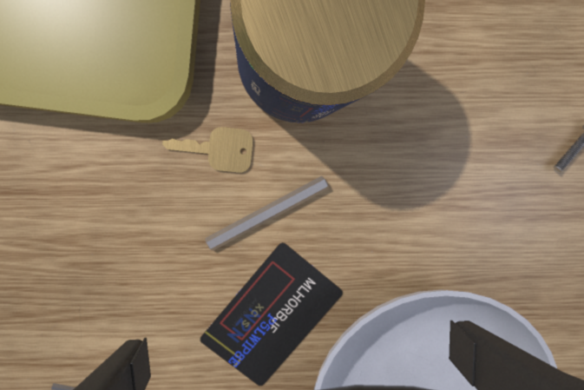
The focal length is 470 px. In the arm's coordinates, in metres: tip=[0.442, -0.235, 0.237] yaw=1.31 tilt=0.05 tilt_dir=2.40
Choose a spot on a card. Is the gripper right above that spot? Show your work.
Card: pixel (271, 314)
Going straight down, the gripper lands at: (275, 255)
Gap right in the image: about -0.005 m
Gap up in the image: about -0.040 m
Image right, in the arm's axes = (cos(yaw), sin(yaw)) = (cos(1.31), sin(1.31)) = (0.258, 0.966)
Image up, in the arm's axes = (-sin(yaw), cos(yaw)) = (-0.966, 0.258)
Move = gap right * image right + gap up * image up = -0.005 * (0.258, 0.966) + (-0.040) * (-0.966, 0.258) = (0.037, -0.015) m
New position = tip + move = (0.442, -0.235) + (0.037, -0.015) = (0.479, -0.250) m
Distance to move = sqrt(0.037^2 + (-0.015)^2) = 0.040 m
Lined up (within 0.02 m)? 0.040 >= 0.02, so no
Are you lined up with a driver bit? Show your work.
Driver bit: pixel (266, 213)
Going straight down, the gripper lands at: (275, 255)
Gap right in the image: about -0.004 m
Gap up in the image: about 0.028 m
Image right, in the arm's axes = (cos(yaw), sin(yaw)) = (cos(1.31), sin(1.31)) = (0.258, 0.966)
Image up, in the arm's axes = (-sin(yaw), cos(yaw)) = (-0.966, 0.258)
Move = gap right * image right + gap up * image up = -0.004 * (0.258, 0.966) + 0.028 * (-0.966, 0.258) = (-0.028, 0.003) m
New position = tip + move = (0.442, -0.235) + (-0.028, 0.003) = (0.414, -0.232) m
Distance to move = sqrt((-0.028)^2 + 0.003^2) = 0.028 m
Lined up (within 0.02 m)? 0.028 >= 0.02, so no
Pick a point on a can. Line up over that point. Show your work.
Can: pixel (320, 51)
Going straight down, the gripper lands at: (275, 255)
Gap right in the image: about 0.017 m
Gap up in the image: about 0.101 m
Image right, in the arm's axes = (cos(yaw), sin(yaw)) = (cos(1.31), sin(1.31)) = (0.258, 0.966)
Image up, in the arm's axes = (-sin(yaw), cos(yaw)) = (-0.966, 0.258)
Move = gap right * image right + gap up * image up = 0.017 * (0.258, 0.966) + 0.101 * (-0.966, 0.258) = (-0.093, 0.042) m
New position = tip + move = (0.442, -0.235) + (-0.093, 0.042) = (0.349, -0.193) m
Distance to move = sqrt((-0.093)^2 + 0.042^2) = 0.102 m
Lined up before moving (within 0.02 m)? 0.102 >= 0.02, so no
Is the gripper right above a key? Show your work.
Key: pixel (220, 148)
Going straight down, the gripper lands at: (275, 255)
Gap right in the image: about -0.030 m
Gap up in the image: about 0.069 m
Image right, in the arm's axes = (cos(yaw), sin(yaw)) = (cos(1.31), sin(1.31)) = (0.258, 0.966)
Image up, in the arm's axes = (-sin(yaw), cos(yaw)) = (-0.966, 0.258)
Move = gap right * image right + gap up * image up = -0.030 * (0.258, 0.966) + 0.069 * (-0.966, 0.258) = (-0.074, -0.011) m
New position = tip + move = (0.442, -0.235) + (-0.074, -0.011) = (0.368, -0.246) m
Distance to move = sqrt((-0.074)^2 + (-0.011)^2) = 0.075 m
Lined up (within 0.02 m)? 0.075 >= 0.02, so no
